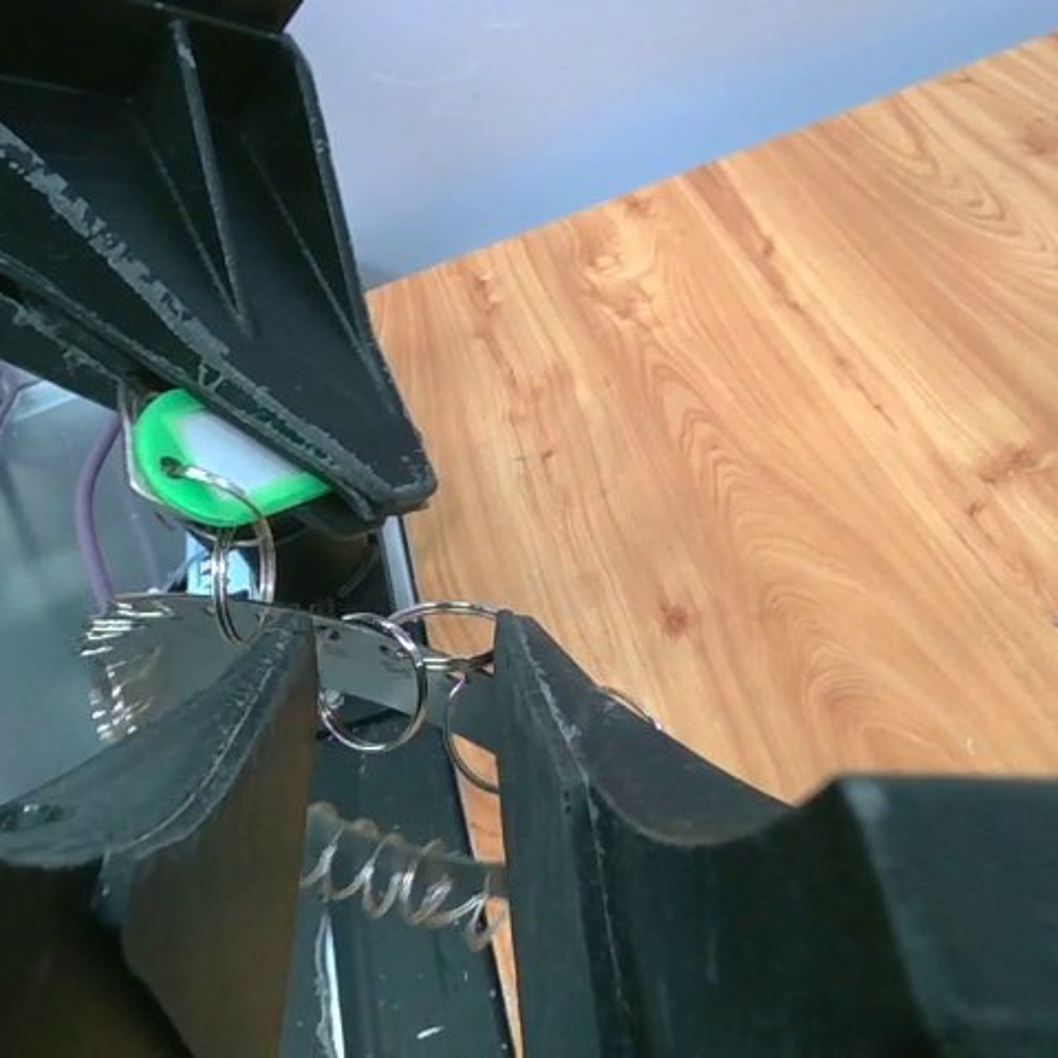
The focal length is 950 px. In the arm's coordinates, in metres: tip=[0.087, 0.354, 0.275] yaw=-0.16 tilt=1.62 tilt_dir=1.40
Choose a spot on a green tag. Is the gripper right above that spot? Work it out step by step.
Green tag: pixel (184, 435)
Spot straight below the gripper: (614, 1053)
Error right in the picture ≈ -0.014 m
Error up in the picture ≈ 0.011 m
Picture right, in the arm's axes = (cos(yaw), sin(yaw)) = (cos(-0.16), sin(-0.16)) = (0.987, -0.159)
Picture up, in the arm's axes = (-sin(yaw), cos(yaw)) = (0.159, 0.987)
Move = error right · picture right + error up · picture up = -0.014 · (0.987, -0.159) + 0.011 · (0.159, 0.987) = (-0.012, 0.013) m
Target = tip + move = (0.087, 0.354) + (-0.012, 0.013) = (0.075, 0.367) m
Distance to move = √((-0.012)² + 0.013²) = 0.018 m
Lined up (within 0.02 m)? 0.018 < 0.02, so yes
